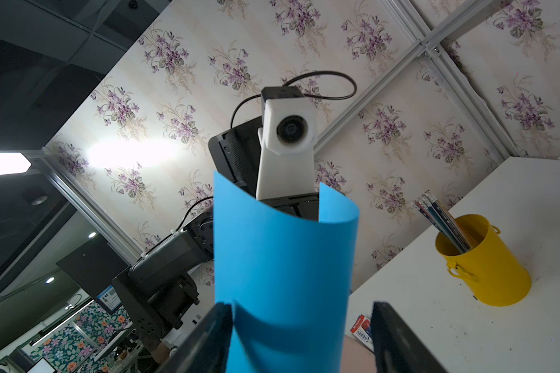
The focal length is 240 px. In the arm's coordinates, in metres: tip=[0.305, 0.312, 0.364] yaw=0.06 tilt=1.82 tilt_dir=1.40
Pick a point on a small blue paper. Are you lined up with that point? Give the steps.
Small blue paper: at (267, 361)
Going straight down, the gripper lands at: (331, 351)
Error right in the image: about -0.016 m
Error up in the image: about -0.009 m
Image right, in the arm's axes = (cos(yaw), sin(yaw)) = (cos(0.06), sin(0.06)) = (0.998, 0.060)
Image up, in the arm's axes = (-sin(yaw), cos(yaw)) = (-0.060, 0.998)
Move = error right * image right + error up * image up = -0.016 * (0.998, 0.060) + (-0.009) * (-0.060, 0.998) = (-0.015, -0.010) m
New position = tip + move = (0.305, 0.312) + (-0.015, -0.010) = (0.290, 0.302) m
Distance to move = sqrt((-0.015)^2 + (-0.010)^2) = 0.018 m
Lined up (within 0.02 m)? 0.018 < 0.02, so yes
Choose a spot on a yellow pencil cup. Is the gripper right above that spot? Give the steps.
Yellow pencil cup: at (497, 280)
Going straight down, the gripper lands at: (331, 351)
Error right in the image: about 0.154 m
Error up in the image: about 0.273 m
Image right, in the arm's axes = (cos(yaw), sin(yaw)) = (cos(0.06), sin(0.06)) = (0.998, 0.060)
Image up, in the arm's axes = (-sin(yaw), cos(yaw)) = (-0.060, 0.998)
Move = error right * image right + error up * image up = 0.154 * (0.998, 0.060) + 0.273 * (-0.060, 0.998) = (0.137, 0.282) m
New position = tip + move = (0.305, 0.312) + (0.137, 0.282) = (0.442, 0.594) m
Distance to move = sqrt(0.137^2 + 0.282^2) = 0.314 m
Lined up (within 0.02 m)? 0.314 >= 0.02, so no
